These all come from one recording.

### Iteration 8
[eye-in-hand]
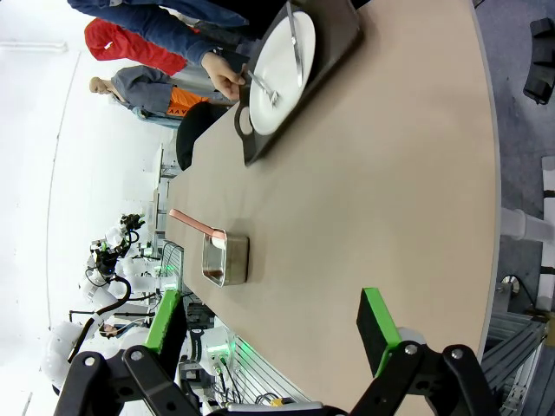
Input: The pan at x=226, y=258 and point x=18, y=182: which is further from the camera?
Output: Point x=18, y=182.
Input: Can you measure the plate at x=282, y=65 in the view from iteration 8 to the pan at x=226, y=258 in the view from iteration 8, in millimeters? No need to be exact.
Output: Around 412 mm.

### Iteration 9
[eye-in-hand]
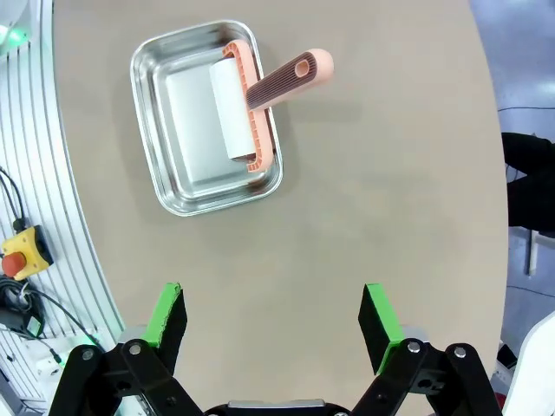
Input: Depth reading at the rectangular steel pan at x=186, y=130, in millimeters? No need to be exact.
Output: Around 336 mm.
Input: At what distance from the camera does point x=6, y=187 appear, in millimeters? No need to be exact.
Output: Around 440 mm.
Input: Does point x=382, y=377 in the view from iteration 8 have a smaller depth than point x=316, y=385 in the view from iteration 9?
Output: Yes.

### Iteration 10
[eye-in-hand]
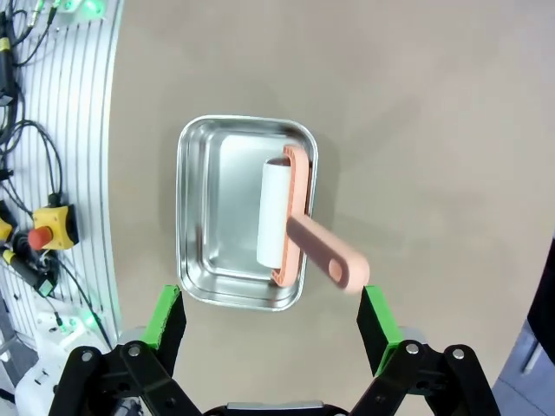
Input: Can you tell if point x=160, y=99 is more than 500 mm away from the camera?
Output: No.
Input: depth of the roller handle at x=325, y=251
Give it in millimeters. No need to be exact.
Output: Around 205 mm.
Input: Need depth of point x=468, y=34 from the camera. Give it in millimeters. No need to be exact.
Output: Around 271 mm.

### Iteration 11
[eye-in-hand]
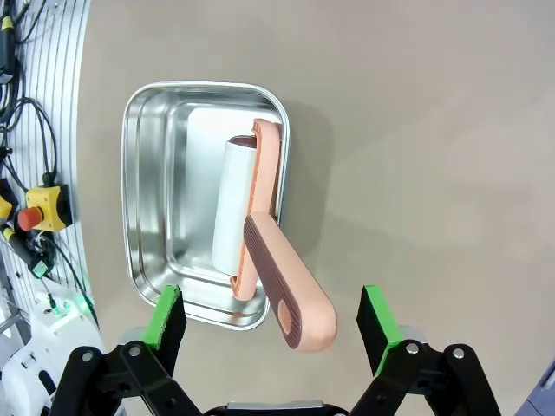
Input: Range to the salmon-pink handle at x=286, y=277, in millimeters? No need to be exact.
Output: Around 133 mm.
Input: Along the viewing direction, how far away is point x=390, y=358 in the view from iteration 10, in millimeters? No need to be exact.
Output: Around 89 mm.
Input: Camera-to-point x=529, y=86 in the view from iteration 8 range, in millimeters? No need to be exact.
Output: Around 801 mm.
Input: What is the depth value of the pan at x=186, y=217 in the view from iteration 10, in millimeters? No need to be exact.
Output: Around 311 mm.
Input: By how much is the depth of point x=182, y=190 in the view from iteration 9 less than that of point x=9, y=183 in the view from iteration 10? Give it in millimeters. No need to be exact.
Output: 182 mm.
